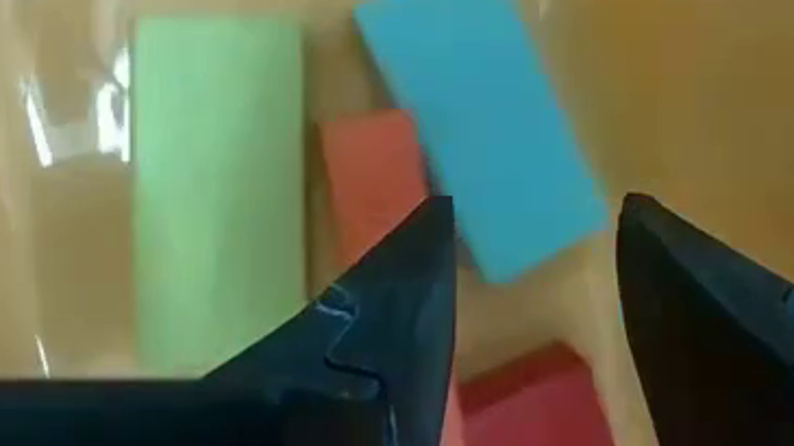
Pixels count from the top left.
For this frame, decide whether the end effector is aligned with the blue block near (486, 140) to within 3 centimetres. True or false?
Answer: true
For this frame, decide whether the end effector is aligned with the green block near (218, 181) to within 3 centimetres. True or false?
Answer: false
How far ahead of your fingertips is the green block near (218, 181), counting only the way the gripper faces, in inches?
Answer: 0.4 inches or so.
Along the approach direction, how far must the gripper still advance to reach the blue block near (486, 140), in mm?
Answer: Around 19 millimetres to go.
